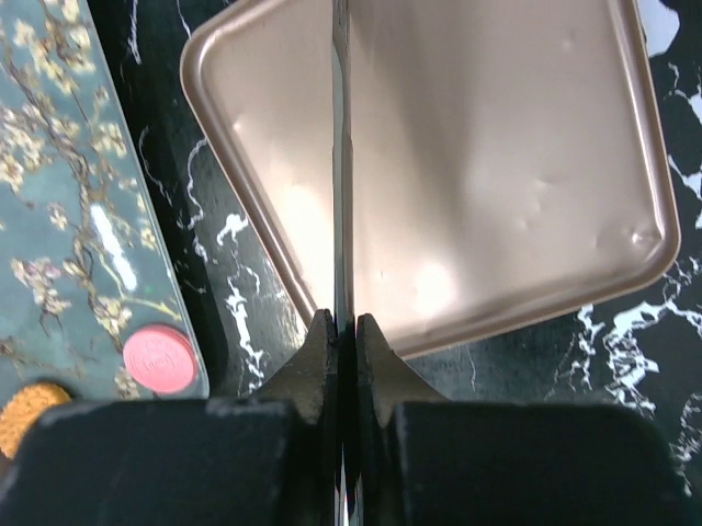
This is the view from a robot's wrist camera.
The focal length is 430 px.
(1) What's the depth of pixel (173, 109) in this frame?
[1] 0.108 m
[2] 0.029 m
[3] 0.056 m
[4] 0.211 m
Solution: [4]
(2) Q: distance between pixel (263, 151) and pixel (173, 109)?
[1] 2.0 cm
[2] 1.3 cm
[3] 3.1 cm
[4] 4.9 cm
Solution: [4]
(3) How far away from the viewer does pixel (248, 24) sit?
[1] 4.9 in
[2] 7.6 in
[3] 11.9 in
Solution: [2]
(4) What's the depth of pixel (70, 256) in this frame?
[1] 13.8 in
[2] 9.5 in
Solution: [2]
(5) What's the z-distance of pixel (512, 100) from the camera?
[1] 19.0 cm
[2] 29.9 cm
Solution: [1]
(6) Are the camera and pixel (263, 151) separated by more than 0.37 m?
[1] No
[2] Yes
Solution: [1]
